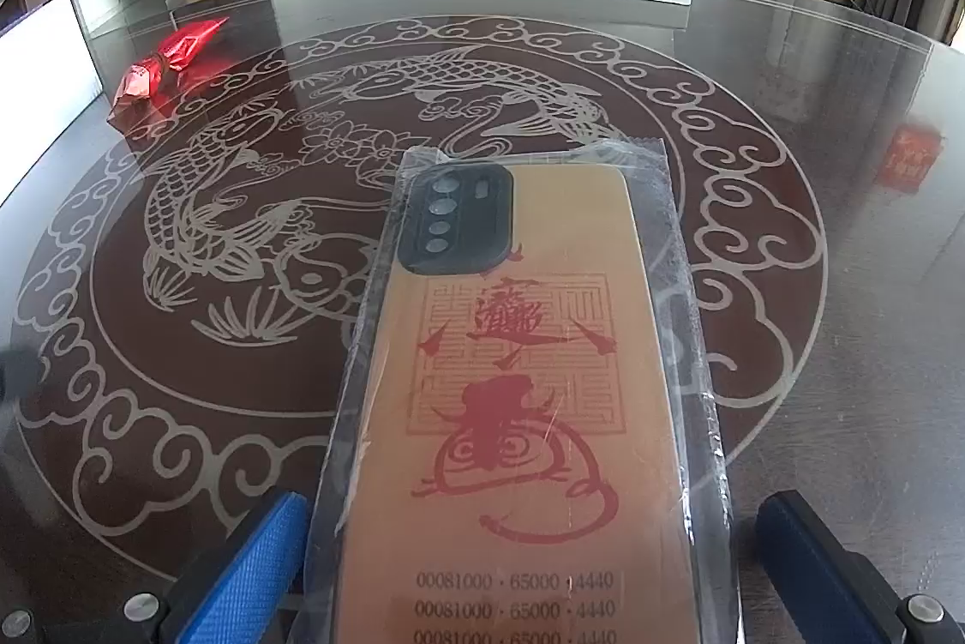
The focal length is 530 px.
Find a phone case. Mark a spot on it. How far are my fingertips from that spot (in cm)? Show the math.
Where the fingertips would meet: pixel (534, 484), depth: about 12.9 cm
Phone case: pixel (518, 556), depth: about 8.0 cm
Forward = object depth - fingertip depth = 8.0 - 12.9 = -4.9 cm
Right of the fingertips: about -0.3 cm
Down from the fingertips: about -0.2 cm
Distance = sqrt(forward^2 + right^2 + down^2) = sqrt((-4.9)^2 + (-0.3)^2 + (-0.2)^2) = 4.9 cm
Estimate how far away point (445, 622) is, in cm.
7.4
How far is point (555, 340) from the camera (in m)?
0.103
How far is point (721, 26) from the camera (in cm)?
29.5
